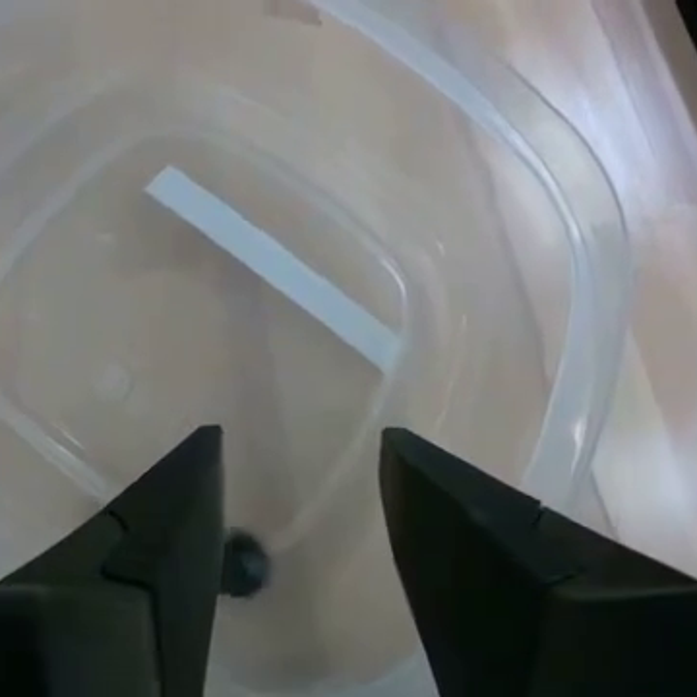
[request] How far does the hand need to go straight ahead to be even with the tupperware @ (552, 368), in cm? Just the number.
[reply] 8.9
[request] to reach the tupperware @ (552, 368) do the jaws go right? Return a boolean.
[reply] True
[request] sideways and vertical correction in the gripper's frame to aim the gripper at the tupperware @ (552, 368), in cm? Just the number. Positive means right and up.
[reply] 8.1, -2.1
